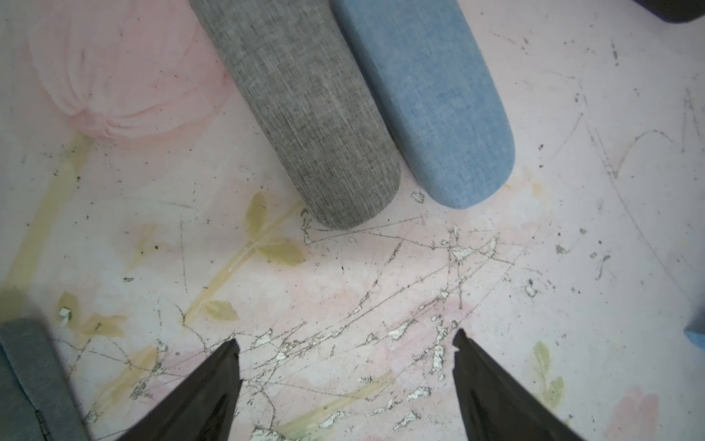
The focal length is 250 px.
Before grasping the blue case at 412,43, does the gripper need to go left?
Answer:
No
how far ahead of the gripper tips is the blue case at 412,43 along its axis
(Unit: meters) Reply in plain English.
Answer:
0.091 m more.
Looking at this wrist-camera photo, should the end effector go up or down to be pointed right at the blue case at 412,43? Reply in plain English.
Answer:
Shift up.
